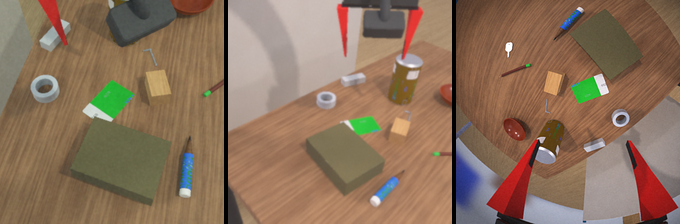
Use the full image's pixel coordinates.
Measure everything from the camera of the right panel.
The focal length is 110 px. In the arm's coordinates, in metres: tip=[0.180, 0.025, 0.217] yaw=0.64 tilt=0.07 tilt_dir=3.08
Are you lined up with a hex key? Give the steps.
Hex key: pixel (546, 106)
Where the gripper would land: (587, 95)
Gap right in the picture ≈ -0.119 m
Gap up in the picture ≈ -0.036 m
Picture right, in the arm's axes = (cos(yaw), sin(yaw)) = (cos(0.64), sin(0.64)) = (0.802, 0.597)
Picture up, in the arm's axes = (-sin(yaw), cos(yaw)) = (-0.597, 0.802)
Move = gap right × picture right + gap up × picture up = -0.119 × (0.802, 0.597) + (-0.036) × (-0.597, 0.802) = (-0.074, -0.100) m
Target = tip + move = (0.180, 0.025) + (-0.074, -0.100) = (0.106, -0.075) m
Distance to move = √((-0.074)² + (-0.100)²) = 0.124 m
Lined up (within 0.02 m)? 0.124 ≥ 0.02, so no
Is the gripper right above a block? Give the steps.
Block: pixel (554, 81)
Where the gripper would land: (587, 95)
Gap right in the picture ≈ -0.077 m
Gap up in the picture ≈ 0.042 m
Picture right, in the arm's axes = (cos(yaw), sin(yaw)) = (cos(0.64), sin(0.64)) = (0.802, 0.597)
Picture up, in the arm's axes = (-sin(yaw), cos(yaw)) = (-0.597, 0.802)
Move = gap right × picture right + gap up × picture up = -0.077 × (0.802, 0.597) + 0.042 × (-0.597, 0.802) = (-0.087, -0.012) m
Target = tip + move = (0.180, 0.025) + (-0.087, -0.012) = (0.093, 0.013) m
Distance to move = √((-0.087)² + (-0.012)²) = 0.088 m
Lined up (within 0.02 m)? 0.088 ≥ 0.02, so no
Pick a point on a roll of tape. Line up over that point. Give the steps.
Roll of tape: pixel (621, 122)
Where the gripper would land: (587, 95)
Gap right in the picture ≈ 0.100 m
Gap up in the picture ≈ -0.076 m
Picture right, in the arm's axes = (cos(yaw), sin(yaw)) = (cos(0.64), sin(0.64)) = (0.802, 0.597)
Picture up, in the arm's axes = (-sin(yaw), cos(yaw)) = (-0.597, 0.802)
Move = gap right × picture right + gap up × picture up = 0.100 × (0.802, 0.597) + (-0.076) × (-0.597, 0.802) = (0.126, -0.001) m
Target = tip + move = (0.180, 0.025) + (0.126, -0.001) = (0.306, 0.024) m
Distance to move = √(0.126² + (-0.001)²) = 0.126 m
Lined up to begin with (within 0.02 m)? 0.126 ≥ 0.02, so no
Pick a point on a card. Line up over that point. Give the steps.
Card: pixel (590, 88)
Where the gripper would land: (587, 95)
Gap right in the picture ≈ 0.006 m
Gap up in the picture ≈ 0.018 m
Picture right, in the arm's axes = (cos(yaw), sin(yaw)) = (cos(0.64), sin(0.64)) = (0.802, 0.597)
Picture up, in the arm's axes = (-sin(yaw), cos(yaw)) = (-0.597, 0.802)
Move = gap right × picture right + gap up × picture up = 0.006 × (0.802, 0.597) + 0.018 × (-0.597, 0.802) = (-0.006, 0.018) m
Target = tip + move = (0.180, 0.025) + (-0.006, 0.018) = (0.174, 0.043) m
Distance to move = √((-0.006)² + 0.018²) = 0.019 m
Lined up to begin with (within 0.02 m)? 0.019 < 0.02, so yes
